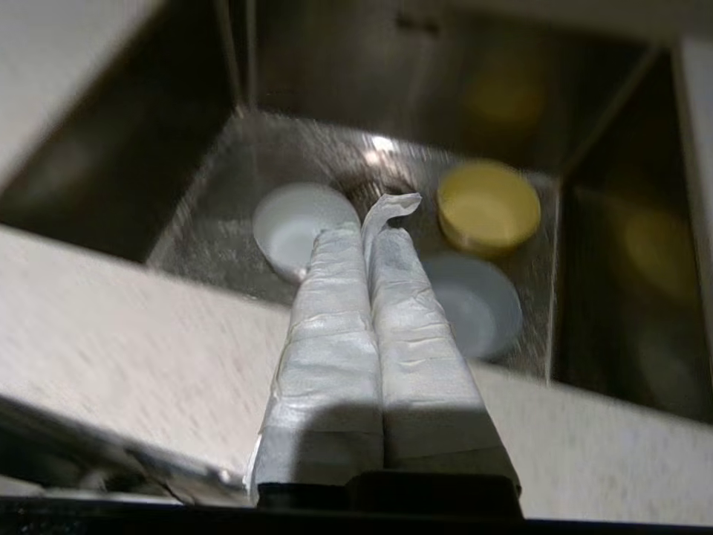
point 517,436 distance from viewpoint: 26.9 cm.
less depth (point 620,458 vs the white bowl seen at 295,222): Point 620,458.
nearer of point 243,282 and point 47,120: Point 47,120.
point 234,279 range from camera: 52.9 cm.
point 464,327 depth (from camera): 50.7 cm.
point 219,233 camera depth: 56.1 cm.
